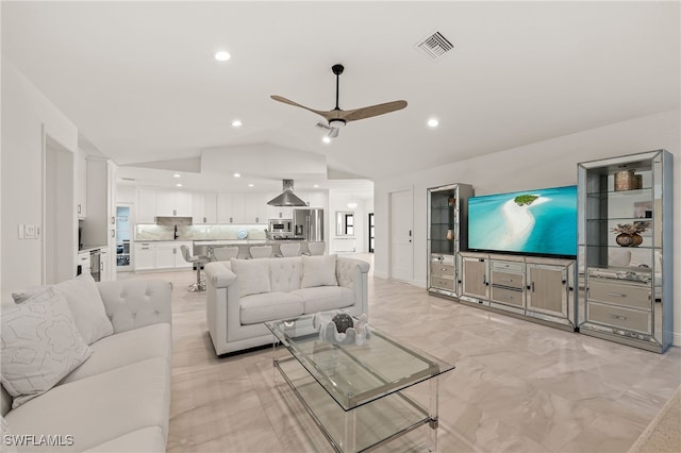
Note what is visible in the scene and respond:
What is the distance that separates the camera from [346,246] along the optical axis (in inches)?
492

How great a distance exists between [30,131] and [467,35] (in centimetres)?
389

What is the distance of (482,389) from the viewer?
91.5 inches

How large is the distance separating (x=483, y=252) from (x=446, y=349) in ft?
7.36

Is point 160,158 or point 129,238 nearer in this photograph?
point 160,158

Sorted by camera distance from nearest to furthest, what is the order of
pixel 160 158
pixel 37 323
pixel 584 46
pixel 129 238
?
pixel 37 323 < pixel 584 46 < pixel 160 158 < pixel 129 238

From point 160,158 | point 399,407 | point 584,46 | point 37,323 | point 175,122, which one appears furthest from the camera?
point 160,158

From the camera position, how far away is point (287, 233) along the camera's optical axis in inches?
380

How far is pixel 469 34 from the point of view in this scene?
8.35ft

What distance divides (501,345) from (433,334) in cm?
69

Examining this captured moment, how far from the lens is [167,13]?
6.95 feet

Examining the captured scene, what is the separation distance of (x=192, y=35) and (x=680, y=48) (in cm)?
391

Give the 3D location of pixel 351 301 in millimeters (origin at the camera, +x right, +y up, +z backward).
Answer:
(133, -895, -3643)

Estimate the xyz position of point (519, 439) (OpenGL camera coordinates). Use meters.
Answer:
(1.05, -1.25, -1.79)

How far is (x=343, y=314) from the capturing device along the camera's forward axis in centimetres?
242

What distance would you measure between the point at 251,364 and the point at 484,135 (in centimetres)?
424

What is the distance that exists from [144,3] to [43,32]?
0.81m

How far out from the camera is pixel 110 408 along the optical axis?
1286 millimetres

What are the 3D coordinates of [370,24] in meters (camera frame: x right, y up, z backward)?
(0.24, 1.63, -2.46)

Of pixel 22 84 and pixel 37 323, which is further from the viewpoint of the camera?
pixel 22 84

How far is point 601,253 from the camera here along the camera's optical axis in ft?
11.8

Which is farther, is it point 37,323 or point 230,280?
point 230,280

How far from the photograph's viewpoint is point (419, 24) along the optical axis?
2.47 meters
